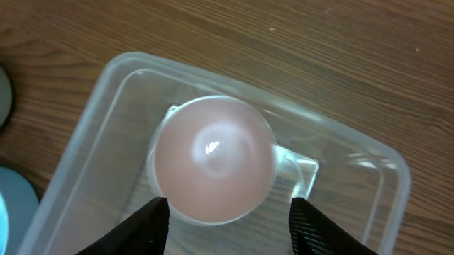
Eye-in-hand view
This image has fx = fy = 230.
**Question:** From the fingertips, how far forward (along the gripper axis) is the container seen at (x=339, y=169)?
**Answer:** 116 mm

**Question:** Side offset from my fingertips to the container seen at (x=339, y=169)?
**Answer:** 112 mm right

